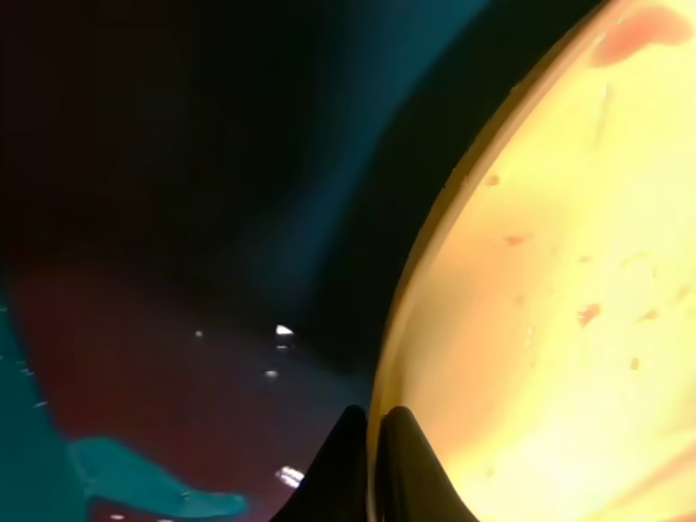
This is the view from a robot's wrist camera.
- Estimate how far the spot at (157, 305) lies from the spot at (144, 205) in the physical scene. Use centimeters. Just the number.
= 2.1
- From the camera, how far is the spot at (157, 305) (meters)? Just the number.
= 0.094
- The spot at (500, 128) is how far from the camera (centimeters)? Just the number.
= 7.7
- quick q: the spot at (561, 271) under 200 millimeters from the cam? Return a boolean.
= true
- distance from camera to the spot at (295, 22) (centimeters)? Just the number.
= 7.3
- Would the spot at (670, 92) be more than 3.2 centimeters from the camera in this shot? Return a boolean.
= true
